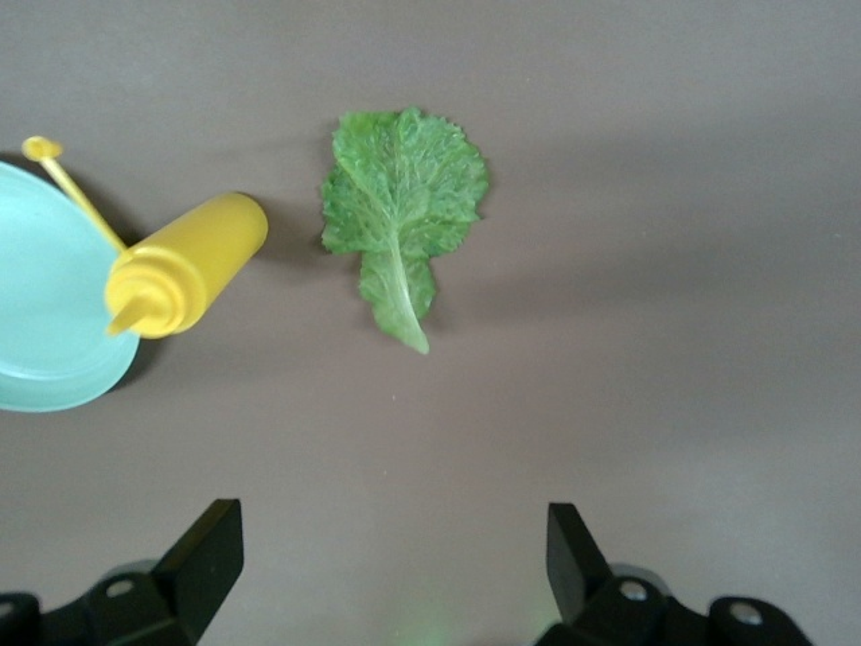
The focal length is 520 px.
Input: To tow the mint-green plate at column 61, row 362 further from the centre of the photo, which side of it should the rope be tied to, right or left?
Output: left
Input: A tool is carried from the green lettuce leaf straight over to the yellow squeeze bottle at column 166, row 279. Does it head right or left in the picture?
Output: left
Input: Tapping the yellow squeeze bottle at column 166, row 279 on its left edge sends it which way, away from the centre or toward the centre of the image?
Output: toward the centre
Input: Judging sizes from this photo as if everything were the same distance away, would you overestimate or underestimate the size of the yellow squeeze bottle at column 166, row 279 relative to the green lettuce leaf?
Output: overestimate
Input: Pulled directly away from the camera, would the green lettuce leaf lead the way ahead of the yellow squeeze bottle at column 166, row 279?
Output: yes
